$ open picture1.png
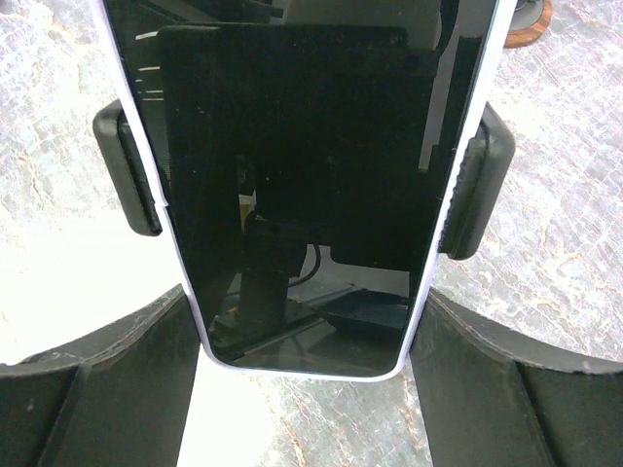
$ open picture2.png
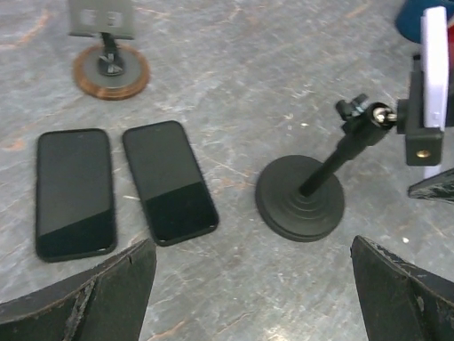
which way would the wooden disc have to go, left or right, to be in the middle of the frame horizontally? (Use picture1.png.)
left

